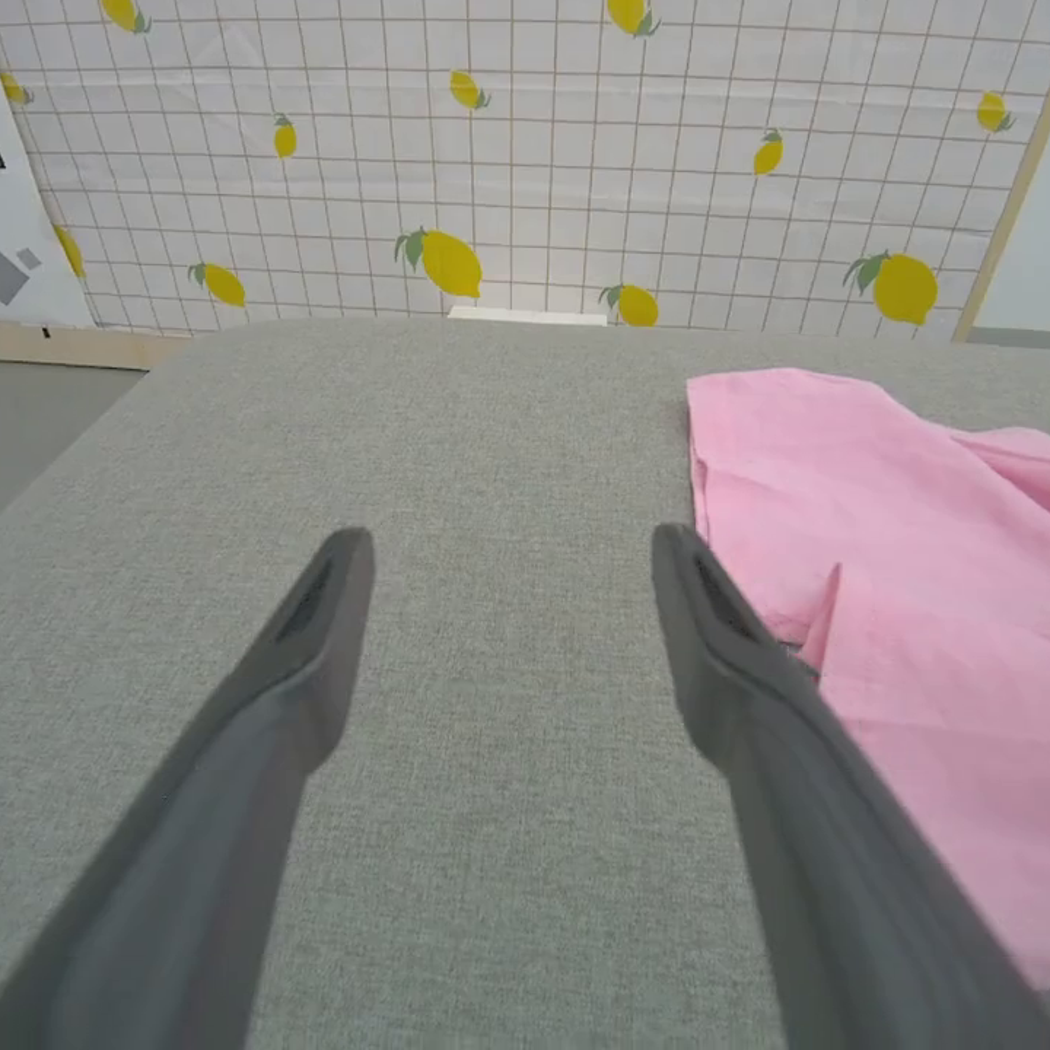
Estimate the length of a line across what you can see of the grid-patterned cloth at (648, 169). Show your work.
Physical span ≈ 123.3 cm
Opposite edges: (38, 169), (1018, 169)
Span in pixels = 1018 − 38 = 980 px
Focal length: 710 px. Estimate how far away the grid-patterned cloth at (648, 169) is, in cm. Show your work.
Depth = focal length × physical span ÷ span in pixels = 710 × 123.3 ÷ 980 = 89.3 cm
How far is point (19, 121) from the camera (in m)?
0.916
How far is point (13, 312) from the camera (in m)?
1.114
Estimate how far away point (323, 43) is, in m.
0.814
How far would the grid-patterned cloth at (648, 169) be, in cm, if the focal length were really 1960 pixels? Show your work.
Depth = focal length × physical span ÷ span in pixels = 1960 × 123.3 ÷ 980 = 246.6 cm
